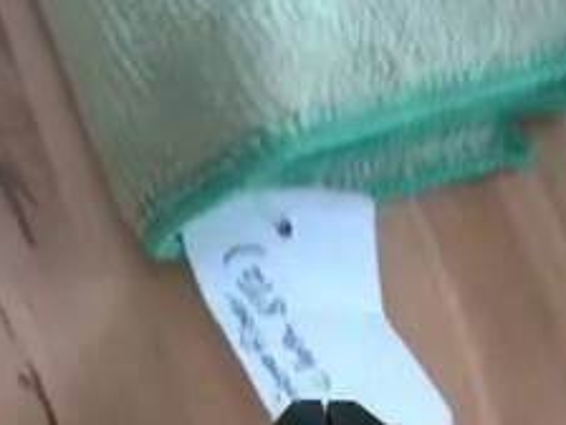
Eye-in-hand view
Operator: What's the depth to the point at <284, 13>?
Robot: approximately 14 cm
